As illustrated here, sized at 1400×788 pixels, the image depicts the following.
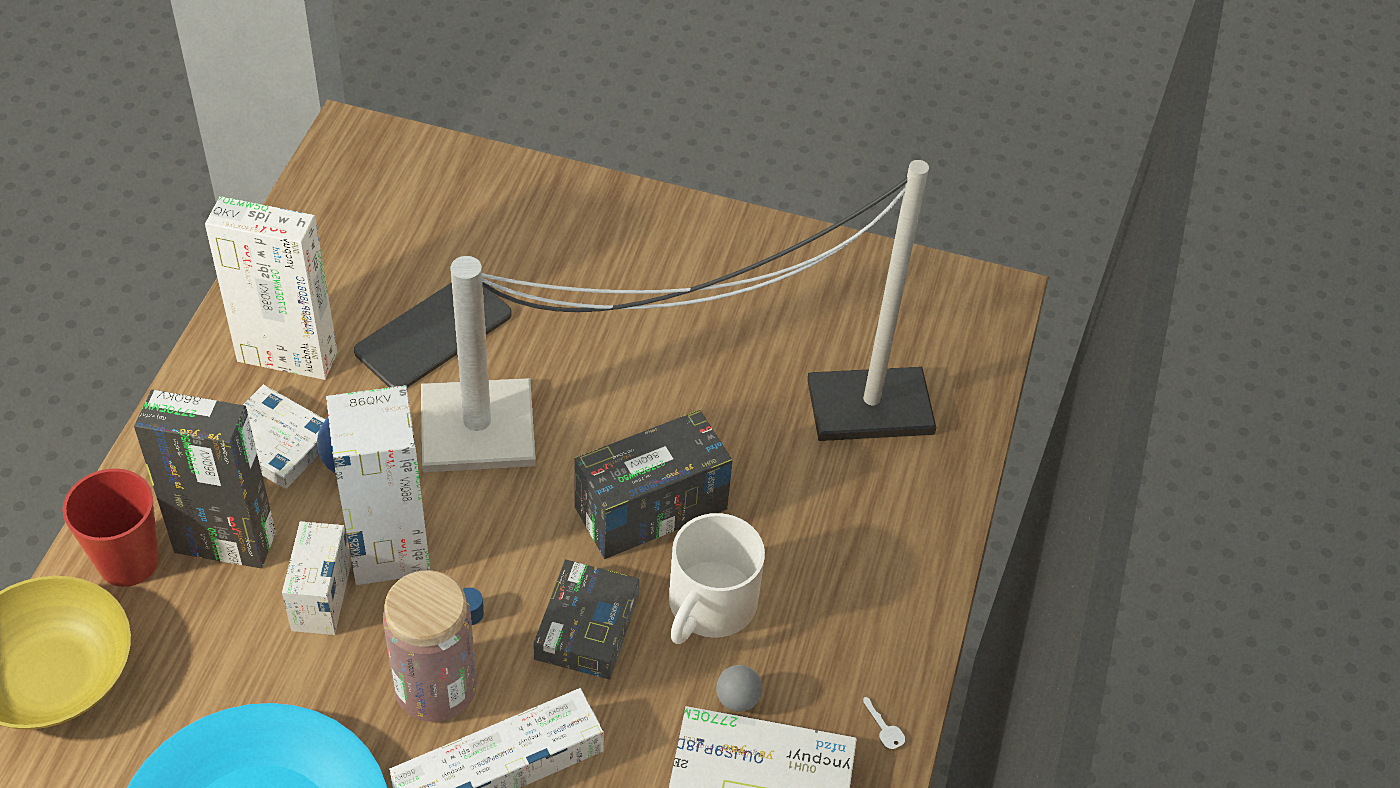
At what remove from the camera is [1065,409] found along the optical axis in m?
1.967

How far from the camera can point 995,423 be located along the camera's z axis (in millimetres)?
1806

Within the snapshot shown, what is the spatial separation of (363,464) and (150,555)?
0.252 metres

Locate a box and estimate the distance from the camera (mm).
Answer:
(652, 483), 1641 mm

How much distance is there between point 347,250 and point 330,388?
0.182 m

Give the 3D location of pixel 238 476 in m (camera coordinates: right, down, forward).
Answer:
(-0.389, 0.070, 1.546)

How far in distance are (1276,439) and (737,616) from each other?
58.11 inches

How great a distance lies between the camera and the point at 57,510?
2626 millimetres

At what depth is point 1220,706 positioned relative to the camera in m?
2.525

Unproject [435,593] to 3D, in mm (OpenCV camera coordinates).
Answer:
(-215, 162, 1490)

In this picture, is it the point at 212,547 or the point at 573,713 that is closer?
the point at 573,713

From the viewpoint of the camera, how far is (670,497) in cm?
165.9

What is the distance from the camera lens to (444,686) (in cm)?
152.5

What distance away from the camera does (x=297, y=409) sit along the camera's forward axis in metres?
1.748

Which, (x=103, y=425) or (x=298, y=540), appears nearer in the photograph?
(x=298, y=540)

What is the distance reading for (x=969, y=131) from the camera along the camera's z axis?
3.206m

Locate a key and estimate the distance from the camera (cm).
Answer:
(886, 732), 158.6 cm

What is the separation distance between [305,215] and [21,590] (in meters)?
0.411

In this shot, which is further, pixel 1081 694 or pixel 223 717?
pixel 223 717
